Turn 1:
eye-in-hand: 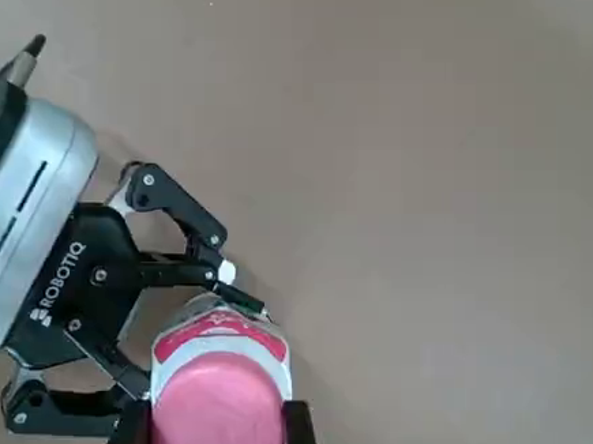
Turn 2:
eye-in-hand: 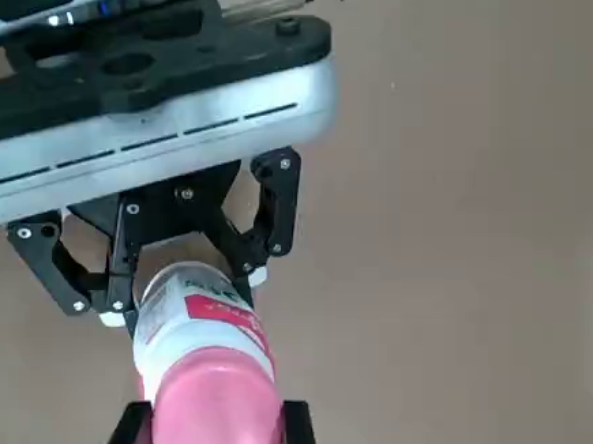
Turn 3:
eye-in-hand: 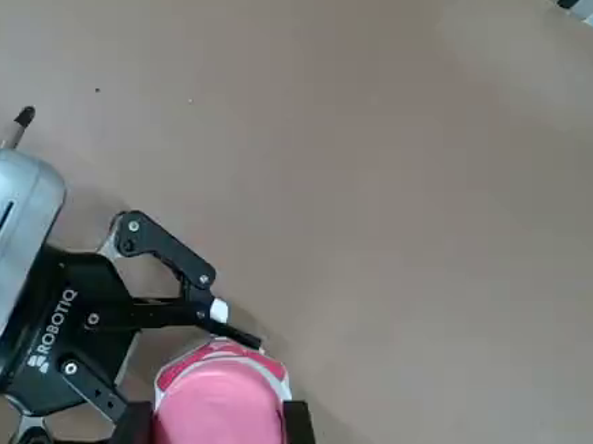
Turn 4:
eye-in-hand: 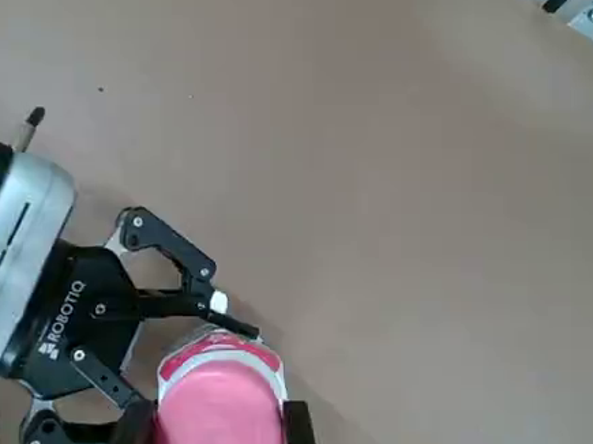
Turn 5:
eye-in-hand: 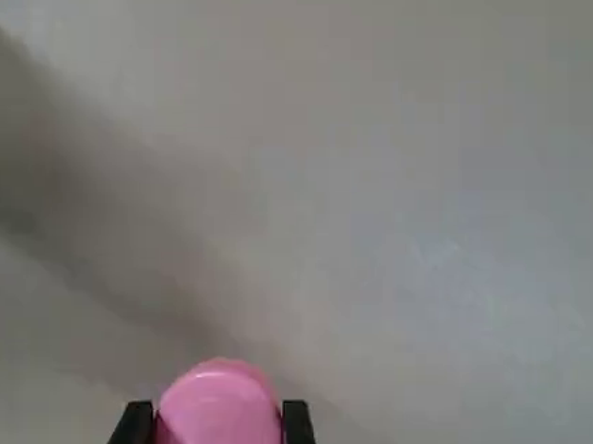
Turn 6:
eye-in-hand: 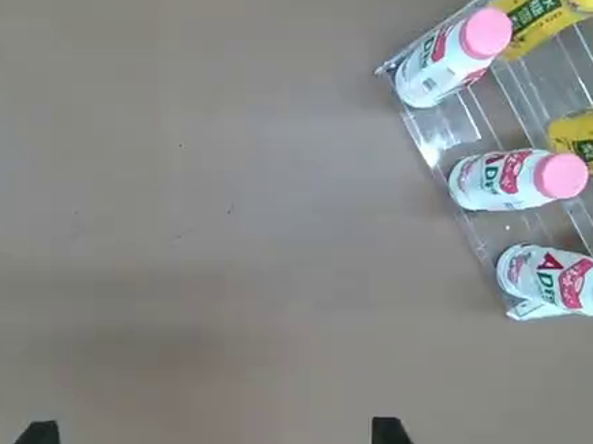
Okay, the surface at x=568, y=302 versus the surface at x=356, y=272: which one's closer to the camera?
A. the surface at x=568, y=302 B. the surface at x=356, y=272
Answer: A
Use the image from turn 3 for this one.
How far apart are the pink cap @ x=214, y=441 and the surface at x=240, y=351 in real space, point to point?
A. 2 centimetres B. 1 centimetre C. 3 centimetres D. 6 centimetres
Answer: C
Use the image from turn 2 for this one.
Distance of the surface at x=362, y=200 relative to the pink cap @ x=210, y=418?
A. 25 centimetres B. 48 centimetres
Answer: A
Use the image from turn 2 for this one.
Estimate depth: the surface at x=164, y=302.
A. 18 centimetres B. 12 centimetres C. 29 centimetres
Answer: A
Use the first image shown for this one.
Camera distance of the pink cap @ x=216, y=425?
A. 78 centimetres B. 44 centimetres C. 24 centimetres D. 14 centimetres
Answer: D
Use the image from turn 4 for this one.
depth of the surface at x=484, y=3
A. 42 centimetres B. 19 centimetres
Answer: A
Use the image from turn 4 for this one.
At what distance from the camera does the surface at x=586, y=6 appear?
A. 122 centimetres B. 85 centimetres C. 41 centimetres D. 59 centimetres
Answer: C
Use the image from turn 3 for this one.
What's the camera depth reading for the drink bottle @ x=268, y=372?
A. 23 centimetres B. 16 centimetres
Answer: B
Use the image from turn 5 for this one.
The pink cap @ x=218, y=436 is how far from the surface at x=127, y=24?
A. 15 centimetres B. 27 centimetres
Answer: A
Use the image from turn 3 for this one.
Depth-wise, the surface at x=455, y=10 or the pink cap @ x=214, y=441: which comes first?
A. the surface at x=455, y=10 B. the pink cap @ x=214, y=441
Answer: B
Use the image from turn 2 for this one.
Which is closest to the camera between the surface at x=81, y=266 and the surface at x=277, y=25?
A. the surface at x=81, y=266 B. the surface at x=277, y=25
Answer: B
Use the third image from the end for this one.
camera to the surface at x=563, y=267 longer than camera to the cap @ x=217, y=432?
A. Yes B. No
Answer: A
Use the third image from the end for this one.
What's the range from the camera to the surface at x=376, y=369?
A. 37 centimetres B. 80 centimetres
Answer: A
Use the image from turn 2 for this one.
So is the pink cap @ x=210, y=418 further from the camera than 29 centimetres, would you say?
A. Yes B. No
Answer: B
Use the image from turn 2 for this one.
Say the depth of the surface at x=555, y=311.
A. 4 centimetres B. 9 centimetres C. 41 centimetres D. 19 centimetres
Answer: C
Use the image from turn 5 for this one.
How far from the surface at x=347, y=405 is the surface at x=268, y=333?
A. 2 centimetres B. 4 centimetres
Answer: B
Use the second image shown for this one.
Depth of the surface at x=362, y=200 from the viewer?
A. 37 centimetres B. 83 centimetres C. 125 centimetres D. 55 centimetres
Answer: A
